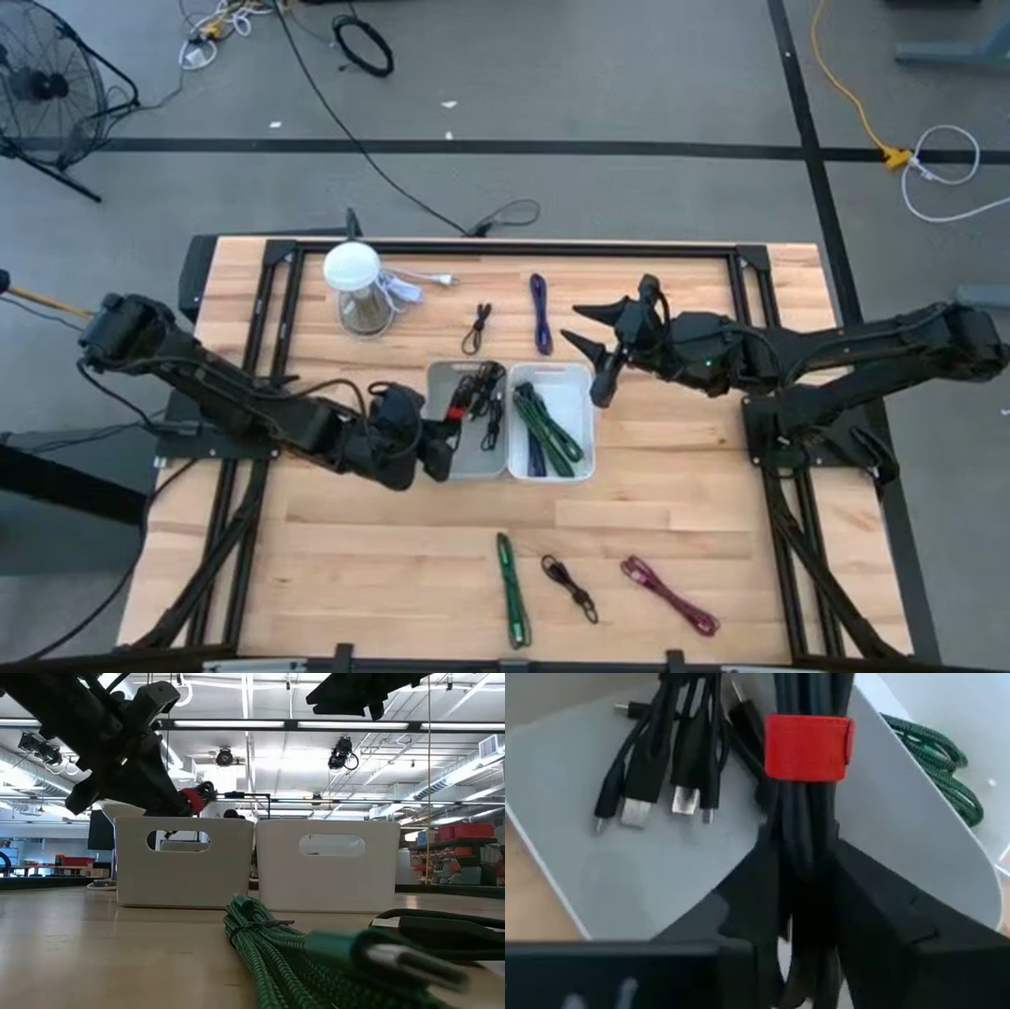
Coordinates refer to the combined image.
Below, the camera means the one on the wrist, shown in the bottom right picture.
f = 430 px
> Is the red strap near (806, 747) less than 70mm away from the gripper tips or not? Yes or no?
yes
